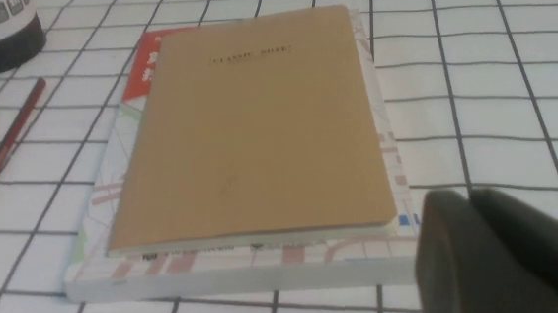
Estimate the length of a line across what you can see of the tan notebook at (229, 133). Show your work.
Actual size ~ 14.2 cm
Endpoints: (137, 144), (372, 118)
Apparent size = sqrt((372 - 137)**2 + (144 - 118)**2) = 236 px
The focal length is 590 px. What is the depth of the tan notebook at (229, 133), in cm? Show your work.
Depth = focal length * actual size / apparent size = 590 * 14.2 / 236 = 35.5 cm
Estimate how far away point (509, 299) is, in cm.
8.0
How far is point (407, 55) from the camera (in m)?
0.439
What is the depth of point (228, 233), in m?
0.294
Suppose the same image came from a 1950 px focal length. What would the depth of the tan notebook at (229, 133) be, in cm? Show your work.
Depth = focal length * actual size / apparent size = 1950 * 14.2 / 236 = 117.3 cm
